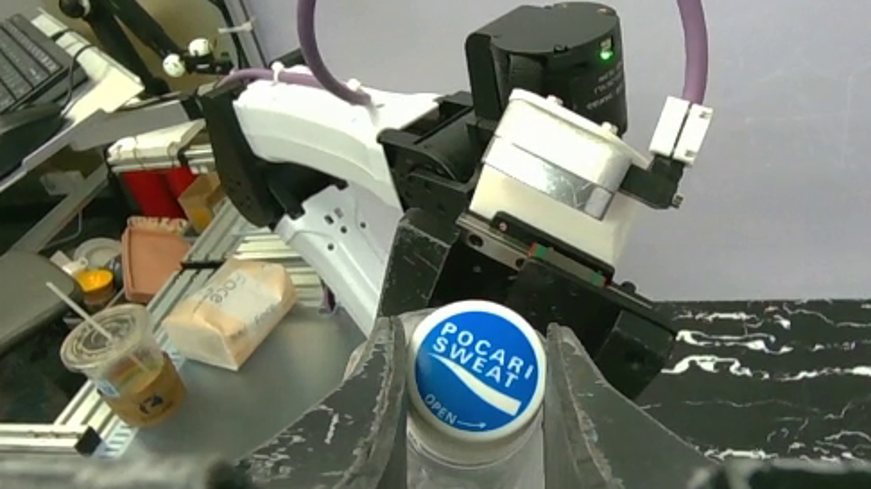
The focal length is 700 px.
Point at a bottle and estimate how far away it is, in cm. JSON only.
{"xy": [475, 459], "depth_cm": 14.3}
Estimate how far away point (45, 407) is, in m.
1.785
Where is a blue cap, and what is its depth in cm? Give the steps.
Position in the image: (475, 351)
Endpoints: (477, 301), (477, 439)
Apparent size = 439 - 301 = 138 px
True size ≈ 2.7 cm
Depth = focal length × true size / apparent size = 700 × 2.7 / 138 = 13.7 cm
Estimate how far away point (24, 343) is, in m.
1.753
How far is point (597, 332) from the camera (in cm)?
26.2
